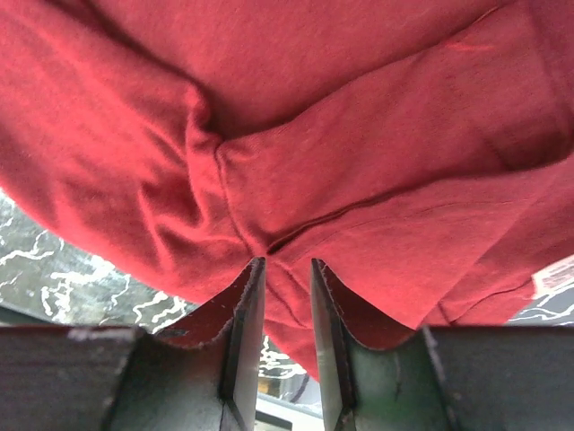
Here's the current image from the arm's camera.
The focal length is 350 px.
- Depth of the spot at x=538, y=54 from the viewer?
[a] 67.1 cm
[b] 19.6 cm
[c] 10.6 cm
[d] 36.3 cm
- c
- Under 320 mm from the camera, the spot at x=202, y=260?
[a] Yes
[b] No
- a
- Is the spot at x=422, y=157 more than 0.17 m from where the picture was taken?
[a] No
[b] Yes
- a
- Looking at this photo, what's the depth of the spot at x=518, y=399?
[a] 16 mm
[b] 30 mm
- b
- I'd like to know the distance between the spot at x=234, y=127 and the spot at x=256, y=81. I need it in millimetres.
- 20 mm
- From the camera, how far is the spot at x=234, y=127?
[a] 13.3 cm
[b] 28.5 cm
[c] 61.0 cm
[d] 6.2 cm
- a
